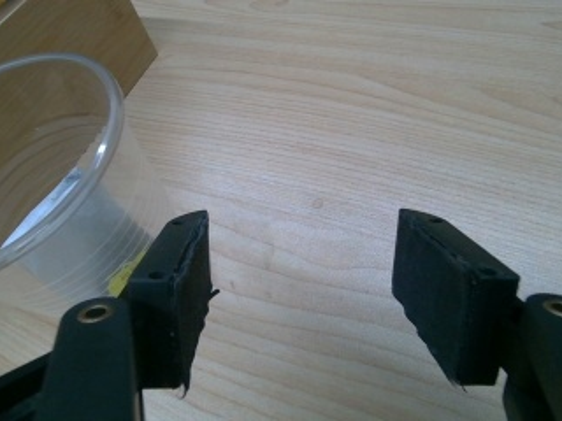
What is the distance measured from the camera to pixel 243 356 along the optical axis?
14.7 cm

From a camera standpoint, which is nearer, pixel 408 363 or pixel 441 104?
pixel 408 363

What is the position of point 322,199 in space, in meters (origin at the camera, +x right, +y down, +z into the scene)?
(0.019, -0.005, 0.177)

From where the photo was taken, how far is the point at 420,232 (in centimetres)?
9.1

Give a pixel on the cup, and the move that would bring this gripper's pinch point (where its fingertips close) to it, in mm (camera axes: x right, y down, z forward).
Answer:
(4, 176), offset (-97, -18, 10)

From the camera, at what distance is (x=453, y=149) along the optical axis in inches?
7.03

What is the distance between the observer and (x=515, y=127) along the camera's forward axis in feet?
0.587

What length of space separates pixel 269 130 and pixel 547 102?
0.439 ft

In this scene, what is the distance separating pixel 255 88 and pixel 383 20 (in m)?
0.091

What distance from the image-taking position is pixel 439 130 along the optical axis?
185mm

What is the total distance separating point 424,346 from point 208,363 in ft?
0.267

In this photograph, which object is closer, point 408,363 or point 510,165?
point 408,363

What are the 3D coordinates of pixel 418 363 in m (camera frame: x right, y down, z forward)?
(0.049, 0.055, 0.136)

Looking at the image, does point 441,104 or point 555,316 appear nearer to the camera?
point 555,316

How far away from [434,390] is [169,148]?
0.169m

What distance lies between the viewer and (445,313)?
7.9 centimetres

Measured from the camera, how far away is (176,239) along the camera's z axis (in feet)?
0.278

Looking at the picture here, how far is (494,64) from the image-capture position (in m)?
0.201
